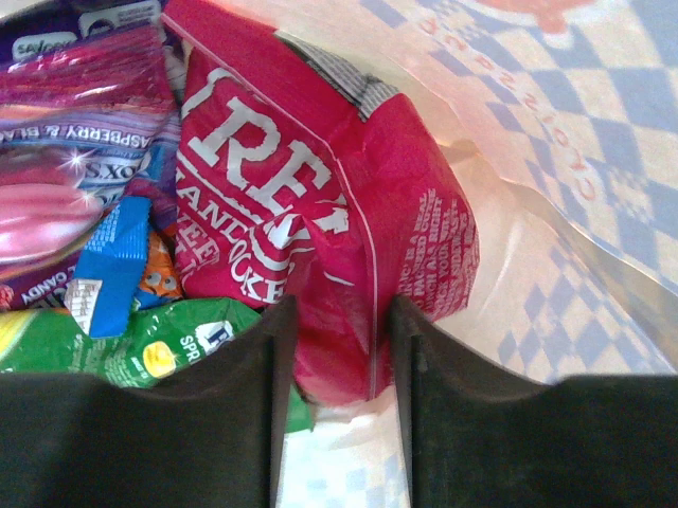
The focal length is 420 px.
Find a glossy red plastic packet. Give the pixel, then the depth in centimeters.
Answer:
(319,200), 13.7 centimeters

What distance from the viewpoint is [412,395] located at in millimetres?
94

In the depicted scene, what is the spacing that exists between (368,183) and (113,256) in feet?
0.343

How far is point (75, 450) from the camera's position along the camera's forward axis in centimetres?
3.3

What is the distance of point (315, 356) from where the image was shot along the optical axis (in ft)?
0.472

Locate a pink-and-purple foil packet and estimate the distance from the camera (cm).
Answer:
(74,139), 14.4 cm

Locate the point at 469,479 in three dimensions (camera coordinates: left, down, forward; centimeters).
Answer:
(-1.8, 3.3, 6.1)

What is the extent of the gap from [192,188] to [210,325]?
53 millimetres

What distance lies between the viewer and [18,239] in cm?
15.2

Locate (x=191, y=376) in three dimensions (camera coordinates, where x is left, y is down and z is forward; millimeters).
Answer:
(29, 22, 78)

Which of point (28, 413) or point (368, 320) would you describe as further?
point (368, 320)

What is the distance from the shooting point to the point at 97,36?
13.6 cm

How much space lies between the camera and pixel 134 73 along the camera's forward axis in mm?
143

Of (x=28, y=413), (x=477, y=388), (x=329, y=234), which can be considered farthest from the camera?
(x=329, y=234)

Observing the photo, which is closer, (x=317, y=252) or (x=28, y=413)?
(x=28, y=413)

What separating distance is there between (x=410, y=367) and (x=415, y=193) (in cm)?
5.5

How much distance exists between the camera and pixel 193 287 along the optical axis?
0.550 feet

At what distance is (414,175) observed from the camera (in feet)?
0.421

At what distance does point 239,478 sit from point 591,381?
6.2 cm

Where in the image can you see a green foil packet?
[181,344]
